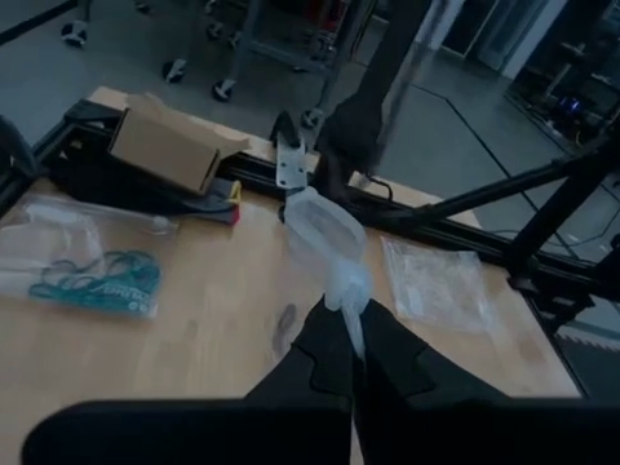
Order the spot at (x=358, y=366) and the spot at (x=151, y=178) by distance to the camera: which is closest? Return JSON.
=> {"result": "spot at (x=358, y=366)"}
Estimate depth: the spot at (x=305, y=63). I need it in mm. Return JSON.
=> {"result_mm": 2663}
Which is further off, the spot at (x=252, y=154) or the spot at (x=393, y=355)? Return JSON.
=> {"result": "spot at (x=252, y=154)"}
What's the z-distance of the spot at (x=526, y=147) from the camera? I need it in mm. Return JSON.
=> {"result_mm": 4610}
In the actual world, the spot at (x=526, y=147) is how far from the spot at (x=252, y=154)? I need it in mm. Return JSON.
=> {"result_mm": 4706}
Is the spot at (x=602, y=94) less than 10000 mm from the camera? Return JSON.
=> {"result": true}
